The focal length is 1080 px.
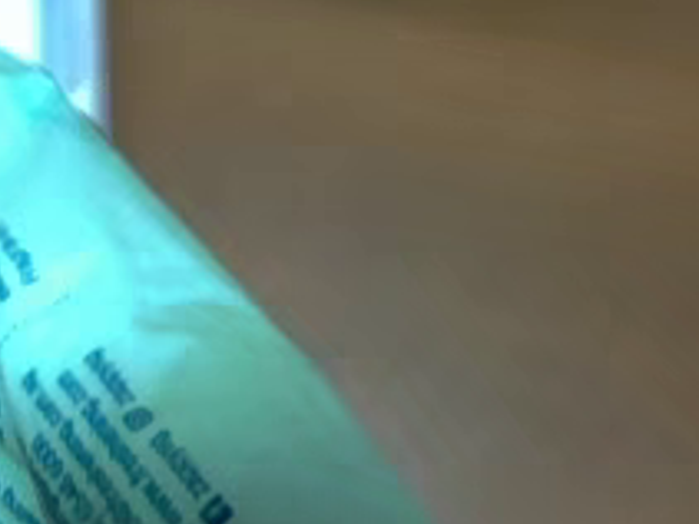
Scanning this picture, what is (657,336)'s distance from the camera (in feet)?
1.41

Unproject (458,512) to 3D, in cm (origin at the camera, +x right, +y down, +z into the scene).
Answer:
(3.6, 8.8, 39.4)

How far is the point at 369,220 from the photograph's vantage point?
1.413ft

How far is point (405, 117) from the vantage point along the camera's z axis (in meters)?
0.45

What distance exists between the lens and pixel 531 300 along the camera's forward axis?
0.43 meters

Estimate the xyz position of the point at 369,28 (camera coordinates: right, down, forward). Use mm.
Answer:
(7, -100, 464)

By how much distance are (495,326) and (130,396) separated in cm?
34.7

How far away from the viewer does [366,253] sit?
1.397 feet

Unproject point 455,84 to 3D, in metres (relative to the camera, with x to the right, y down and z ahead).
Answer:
(0.042, -0.074, 0.459)

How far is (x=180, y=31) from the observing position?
17.77 inches

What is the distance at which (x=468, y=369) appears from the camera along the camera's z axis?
1.358 feet

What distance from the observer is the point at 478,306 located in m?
0.42

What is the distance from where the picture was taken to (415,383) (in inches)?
16.11
